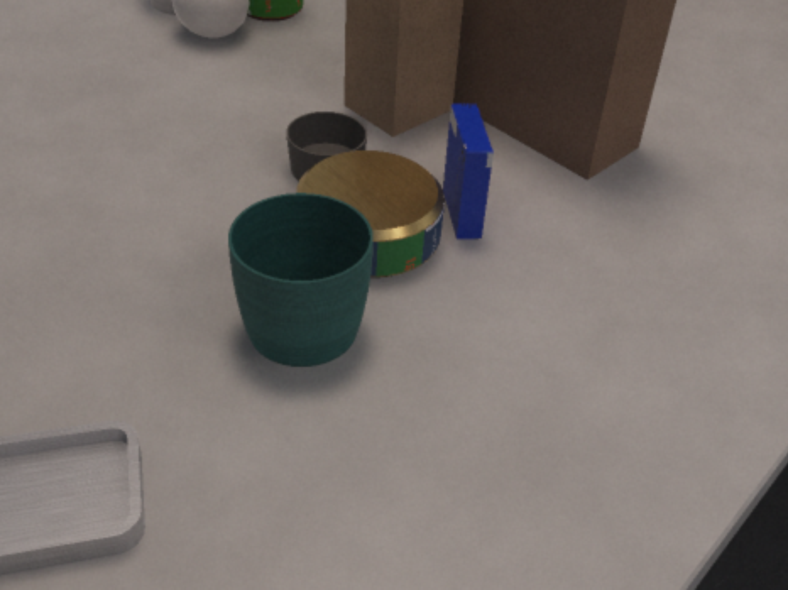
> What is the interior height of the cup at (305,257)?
approximately 2.4 inches
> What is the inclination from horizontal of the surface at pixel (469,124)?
approximately 1°
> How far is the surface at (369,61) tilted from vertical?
approximately 0°
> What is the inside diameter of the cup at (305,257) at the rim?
approximately 2.6 inches
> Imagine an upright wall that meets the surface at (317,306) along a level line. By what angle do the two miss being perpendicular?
approximately 88°
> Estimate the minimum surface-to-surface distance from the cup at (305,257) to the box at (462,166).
approximately 3.2 inches
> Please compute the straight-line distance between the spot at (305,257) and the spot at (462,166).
approximately 4.1 inches
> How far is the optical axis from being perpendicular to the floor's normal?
approximately 42°
